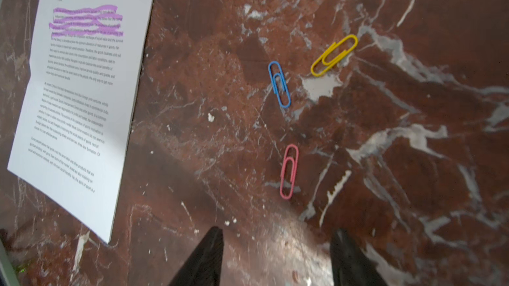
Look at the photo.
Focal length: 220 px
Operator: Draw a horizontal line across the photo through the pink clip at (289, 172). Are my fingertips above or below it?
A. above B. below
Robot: B.
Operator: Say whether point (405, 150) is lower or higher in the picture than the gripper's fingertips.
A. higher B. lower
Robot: A.
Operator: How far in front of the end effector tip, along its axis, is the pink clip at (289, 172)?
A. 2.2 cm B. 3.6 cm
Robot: B.
